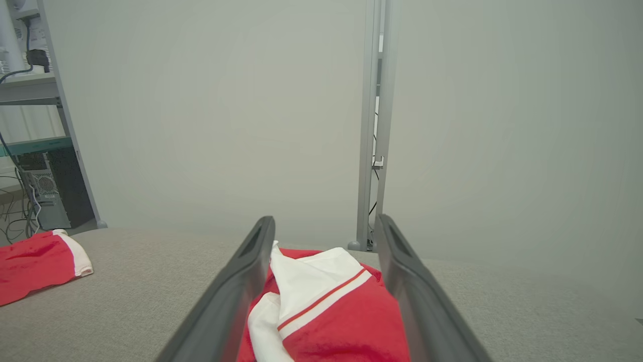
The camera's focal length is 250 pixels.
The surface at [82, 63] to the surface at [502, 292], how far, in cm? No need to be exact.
Straight line: 121 cm.
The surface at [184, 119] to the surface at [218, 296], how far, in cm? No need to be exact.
Straight line: 81 cm.
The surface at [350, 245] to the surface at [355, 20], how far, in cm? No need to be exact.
Straight line: 59 cm.
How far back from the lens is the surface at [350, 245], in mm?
The surface at [350, 245] sits about 748 mm away.
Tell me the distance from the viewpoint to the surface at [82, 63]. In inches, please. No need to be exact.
29 in, roughly.
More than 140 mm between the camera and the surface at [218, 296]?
No
